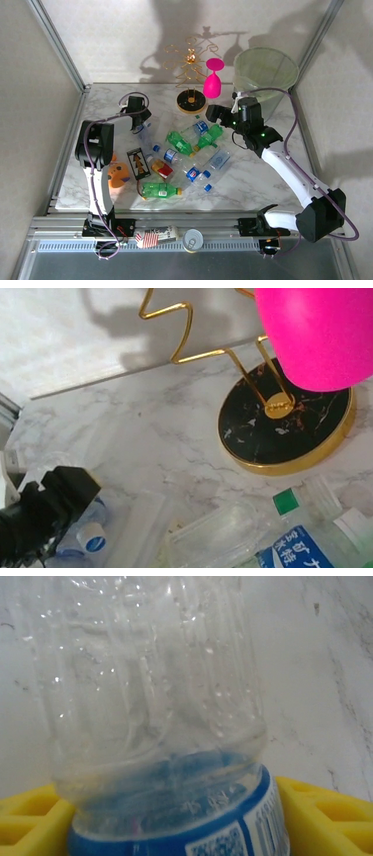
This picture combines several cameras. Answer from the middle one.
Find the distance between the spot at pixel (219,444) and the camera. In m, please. 0.482
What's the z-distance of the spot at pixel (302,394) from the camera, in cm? 42.9
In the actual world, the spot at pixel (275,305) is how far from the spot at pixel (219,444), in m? 0.263
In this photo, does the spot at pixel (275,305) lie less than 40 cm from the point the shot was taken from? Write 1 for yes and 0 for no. 1
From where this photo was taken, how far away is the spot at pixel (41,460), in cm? 67.6
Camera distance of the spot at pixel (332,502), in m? 0.321
